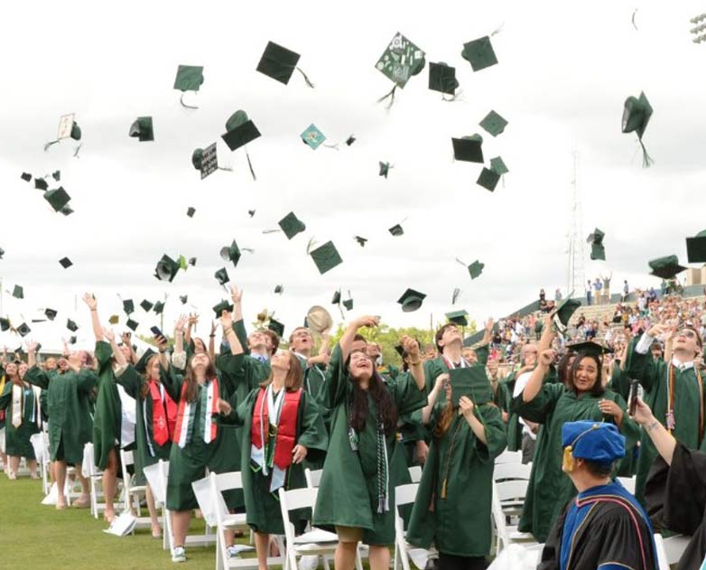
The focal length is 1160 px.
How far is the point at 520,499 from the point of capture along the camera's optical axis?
9762mm

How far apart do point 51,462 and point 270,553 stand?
21.0ft

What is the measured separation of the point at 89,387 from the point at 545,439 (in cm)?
913

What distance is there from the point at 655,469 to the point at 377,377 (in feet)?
8.34

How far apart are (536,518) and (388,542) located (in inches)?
43.4

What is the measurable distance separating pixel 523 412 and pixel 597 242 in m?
4.88

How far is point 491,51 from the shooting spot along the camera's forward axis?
11662mm

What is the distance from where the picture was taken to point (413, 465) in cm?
1065

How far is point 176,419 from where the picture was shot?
10.7m

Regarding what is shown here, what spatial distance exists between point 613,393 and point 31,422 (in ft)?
44.5

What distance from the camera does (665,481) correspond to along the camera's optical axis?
18.8 feet

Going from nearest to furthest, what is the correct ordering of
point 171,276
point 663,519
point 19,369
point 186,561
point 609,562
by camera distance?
point 609,562 → point 663,519 → point 186,561 → point 171,276 → point 19,369

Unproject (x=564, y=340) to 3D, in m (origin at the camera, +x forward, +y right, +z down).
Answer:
(32.16, 5.88, 1.53)

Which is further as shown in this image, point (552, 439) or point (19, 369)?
point (19, 369)

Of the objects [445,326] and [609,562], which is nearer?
[609,562]

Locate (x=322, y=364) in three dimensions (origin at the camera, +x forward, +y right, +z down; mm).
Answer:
(10373, -270, 709)

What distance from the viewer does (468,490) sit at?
8163mm

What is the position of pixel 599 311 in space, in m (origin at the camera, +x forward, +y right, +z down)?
(42.26, 8.97, 0.95)

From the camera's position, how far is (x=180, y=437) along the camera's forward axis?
10572 millimetres

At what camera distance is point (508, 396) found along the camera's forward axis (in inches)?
466

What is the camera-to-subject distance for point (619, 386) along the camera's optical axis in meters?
9.81

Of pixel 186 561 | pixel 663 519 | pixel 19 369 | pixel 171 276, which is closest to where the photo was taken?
pixel 663 519

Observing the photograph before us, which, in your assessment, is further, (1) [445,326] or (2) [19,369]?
(2) [19,369]
